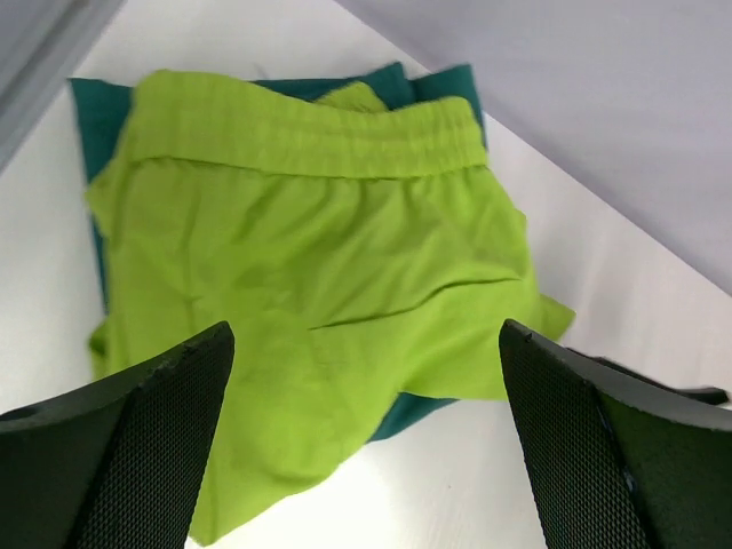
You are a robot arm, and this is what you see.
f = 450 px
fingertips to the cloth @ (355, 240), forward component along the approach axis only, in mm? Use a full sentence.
Along where the gripper points, the separation between its tips and the cloth @ (355, 240) is 101 millimeters.

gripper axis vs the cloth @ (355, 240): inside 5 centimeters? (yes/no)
no

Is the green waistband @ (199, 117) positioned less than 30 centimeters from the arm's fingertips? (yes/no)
yes

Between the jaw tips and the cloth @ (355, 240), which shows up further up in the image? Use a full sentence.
The cloth @ (355, 240) is further up in the image.

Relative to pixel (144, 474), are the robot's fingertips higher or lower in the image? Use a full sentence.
In the image, the robot's fingertips appear higher than pixel (144, 474).

